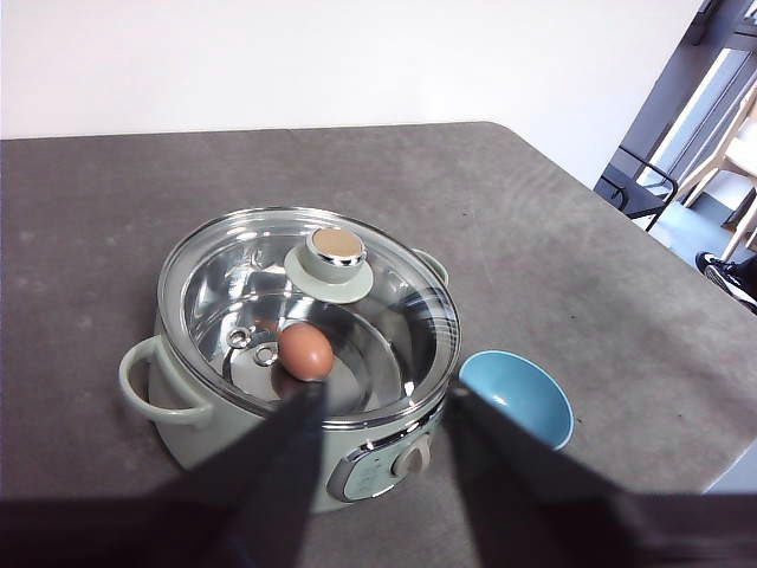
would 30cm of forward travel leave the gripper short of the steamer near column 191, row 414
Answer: No
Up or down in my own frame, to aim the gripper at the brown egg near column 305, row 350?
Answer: Move down.
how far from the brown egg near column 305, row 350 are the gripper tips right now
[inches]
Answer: I'd put it at 13in.
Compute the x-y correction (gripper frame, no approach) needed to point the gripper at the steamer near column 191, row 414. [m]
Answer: Move 0.13m left and 0.13m down.
